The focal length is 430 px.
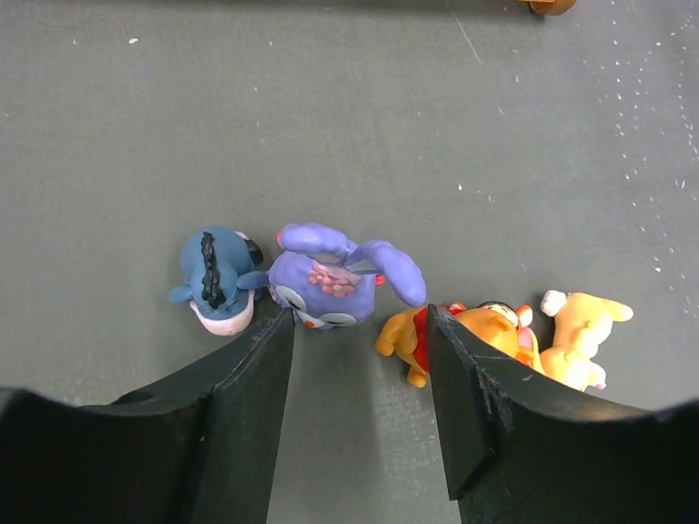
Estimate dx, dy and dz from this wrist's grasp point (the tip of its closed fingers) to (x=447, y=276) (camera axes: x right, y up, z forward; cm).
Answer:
(4.1, 1.3, 4.4)

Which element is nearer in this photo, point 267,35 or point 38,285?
point 38,285

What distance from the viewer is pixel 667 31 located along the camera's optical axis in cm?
26.4

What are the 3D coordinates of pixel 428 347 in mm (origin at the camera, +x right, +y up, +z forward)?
(24, -27, 137)

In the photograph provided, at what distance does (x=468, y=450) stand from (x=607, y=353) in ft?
0.476

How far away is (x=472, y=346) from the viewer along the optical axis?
0.104 meters

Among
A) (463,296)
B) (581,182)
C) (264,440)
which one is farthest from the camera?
(581,182)

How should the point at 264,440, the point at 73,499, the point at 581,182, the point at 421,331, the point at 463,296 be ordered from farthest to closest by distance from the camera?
the point at 581,182 → the point at 463,296 → the point at 421,331 → the point at 264,440 → the point at 73,499

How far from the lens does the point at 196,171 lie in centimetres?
18.4

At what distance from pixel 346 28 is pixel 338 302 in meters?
0.155

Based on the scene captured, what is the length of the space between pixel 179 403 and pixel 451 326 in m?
0.076

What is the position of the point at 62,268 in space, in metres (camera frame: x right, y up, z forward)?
(-0.114, -0.002, 0.164)

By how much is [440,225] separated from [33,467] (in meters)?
0.179

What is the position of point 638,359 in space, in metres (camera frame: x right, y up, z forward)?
(0.134, -0.046, 0.200)

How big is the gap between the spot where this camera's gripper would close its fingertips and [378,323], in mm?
34

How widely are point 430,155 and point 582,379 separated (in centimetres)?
11.9

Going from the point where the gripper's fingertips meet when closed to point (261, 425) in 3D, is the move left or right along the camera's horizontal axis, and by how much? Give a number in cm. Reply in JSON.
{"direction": "left", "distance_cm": 2.4}

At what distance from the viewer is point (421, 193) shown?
0.202 meters

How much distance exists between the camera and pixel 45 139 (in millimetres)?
176

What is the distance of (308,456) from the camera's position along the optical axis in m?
0.163

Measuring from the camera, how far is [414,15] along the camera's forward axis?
0.753 feet

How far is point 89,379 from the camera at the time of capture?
0.512 feet

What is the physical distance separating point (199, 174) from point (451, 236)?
4.58 inches

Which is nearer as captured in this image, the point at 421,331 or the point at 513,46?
the point at 421,331

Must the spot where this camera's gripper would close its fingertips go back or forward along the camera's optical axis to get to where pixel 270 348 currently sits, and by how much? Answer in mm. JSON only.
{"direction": "back", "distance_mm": 38}

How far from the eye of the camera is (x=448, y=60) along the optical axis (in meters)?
0.226

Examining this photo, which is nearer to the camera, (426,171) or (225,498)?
(225,498)
